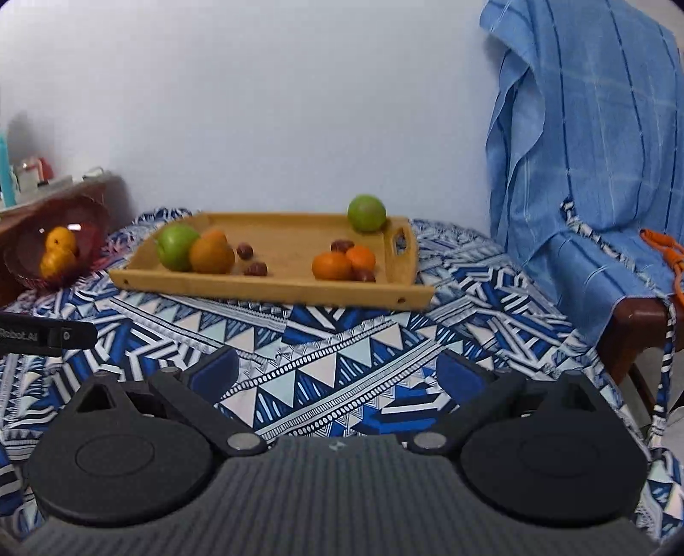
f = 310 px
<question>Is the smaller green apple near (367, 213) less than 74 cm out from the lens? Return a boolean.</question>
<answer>True</answer>
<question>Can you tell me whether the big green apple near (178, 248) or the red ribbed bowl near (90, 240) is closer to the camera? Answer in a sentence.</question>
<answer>For the big green apple near (178, 248) versus the red ribbed bowl near (90, 240), closer to the camera is the big green apple.</answer>
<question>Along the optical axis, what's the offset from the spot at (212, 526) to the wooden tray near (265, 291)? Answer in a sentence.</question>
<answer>From the viewpoint, the wooden tray near (265, 291) is farther than the spot at (212, 526) by approximately 27.6 cm.</answer>
